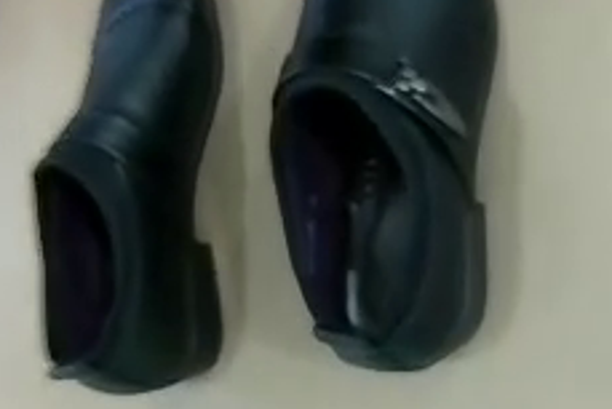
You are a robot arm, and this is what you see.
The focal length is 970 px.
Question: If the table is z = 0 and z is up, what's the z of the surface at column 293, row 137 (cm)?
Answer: 8.7 centimetres

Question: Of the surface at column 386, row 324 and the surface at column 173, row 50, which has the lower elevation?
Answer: the surface at column 173, row 50

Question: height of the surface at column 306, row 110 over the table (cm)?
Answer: 8.8 centimetres

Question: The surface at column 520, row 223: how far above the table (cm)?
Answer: 0.0 centimetres

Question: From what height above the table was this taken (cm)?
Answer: 44.8 centimetres

